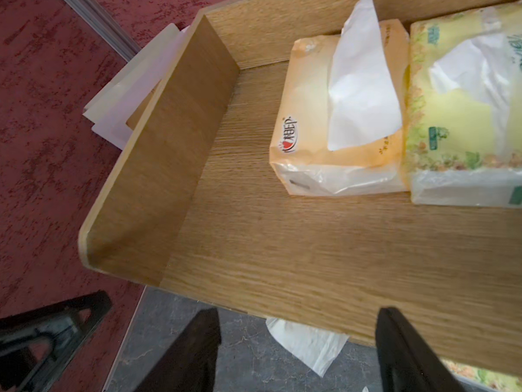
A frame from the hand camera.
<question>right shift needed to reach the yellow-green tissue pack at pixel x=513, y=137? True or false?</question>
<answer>True.</answer>
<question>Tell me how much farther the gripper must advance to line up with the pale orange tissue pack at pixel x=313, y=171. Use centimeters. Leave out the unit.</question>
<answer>11.7</answer>
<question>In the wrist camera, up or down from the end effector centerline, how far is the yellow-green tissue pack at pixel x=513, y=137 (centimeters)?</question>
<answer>up: 3.0</answer>
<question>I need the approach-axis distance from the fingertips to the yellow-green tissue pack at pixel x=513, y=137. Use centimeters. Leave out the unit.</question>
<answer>7.9</answer>
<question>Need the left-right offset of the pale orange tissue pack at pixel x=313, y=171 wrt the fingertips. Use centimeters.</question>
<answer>right: 1.3</answer>
